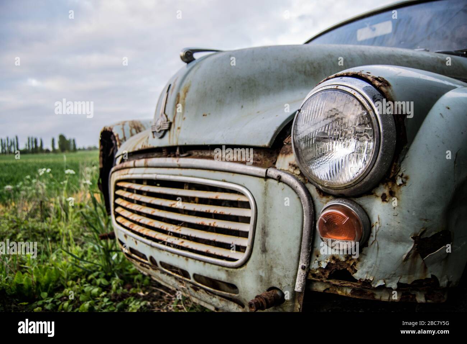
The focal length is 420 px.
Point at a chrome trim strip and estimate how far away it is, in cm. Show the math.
Location: (193, 164)
Endpoints: (115, 166), (266, 169)
Span in pixels = sqrt((266 - 115)**2 + (169 - 166)**2) = 151 px
True span ~ 49.8 cm
Distance from the camera = focal length * true span / span in pixels = 420 * 49.8 / 151 = 138.5 cm
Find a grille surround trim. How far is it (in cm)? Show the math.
Location: (196, 181)
Endpoints: (110, 190), (253, 236)
Span in pixels = sqrt((253 - 110)**2 + (236 - 190)**2) = 150 px
True span ~ 47.2 cm
Distance from the camera = focal length * true span / span in pixels = 420 * 47.2 / 150 = 132.2 cm
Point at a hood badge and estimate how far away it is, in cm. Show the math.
Location: (161, 119)
Endpoints: (158, 137), (169, 85)
Span in pixels = sqrt((169 - 158)**2 + (137 - 85)**2) = 53 px
True span ~ 21.1 cm
Distance from the camera = focal length * true span / span in pixels = 420 * 21.1 / 53 = 167.2 cm
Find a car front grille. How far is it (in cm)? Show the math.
Location: (188, 216)
Endpoints: (113, 198), (252, 232)
Span in pixels = sqrt((252 - 113)**2 + (232 - 198)**2) = 143 px
True span ~ 47.3 cm
Distance from the camera = focal length * true span / span in pixels = 420 * 47.3 / 143 = 138.9 cm
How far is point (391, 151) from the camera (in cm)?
102.0
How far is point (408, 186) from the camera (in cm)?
101.8
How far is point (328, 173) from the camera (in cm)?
108.8
